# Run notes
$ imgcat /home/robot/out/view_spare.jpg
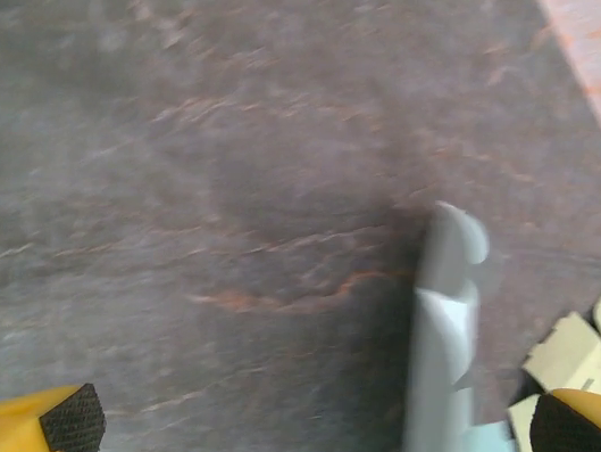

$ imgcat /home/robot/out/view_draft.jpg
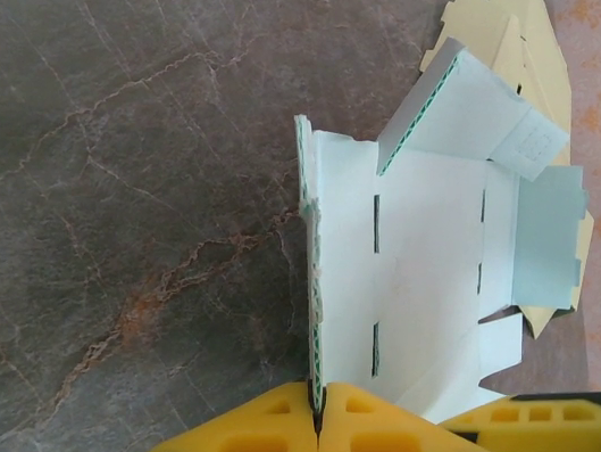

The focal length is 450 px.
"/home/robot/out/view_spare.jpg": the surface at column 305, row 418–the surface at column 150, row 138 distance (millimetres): 182
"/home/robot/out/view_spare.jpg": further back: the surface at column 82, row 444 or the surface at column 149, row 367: surface at column 149, row 367
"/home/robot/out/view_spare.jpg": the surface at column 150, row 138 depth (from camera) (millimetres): 191
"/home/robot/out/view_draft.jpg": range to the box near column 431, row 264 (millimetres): 192
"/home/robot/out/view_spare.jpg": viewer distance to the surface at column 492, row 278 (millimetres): 373
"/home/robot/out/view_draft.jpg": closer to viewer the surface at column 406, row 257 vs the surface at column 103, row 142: surface at column 103, row 142
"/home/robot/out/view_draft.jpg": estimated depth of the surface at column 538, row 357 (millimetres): 390
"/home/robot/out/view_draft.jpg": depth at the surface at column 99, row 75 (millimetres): 127
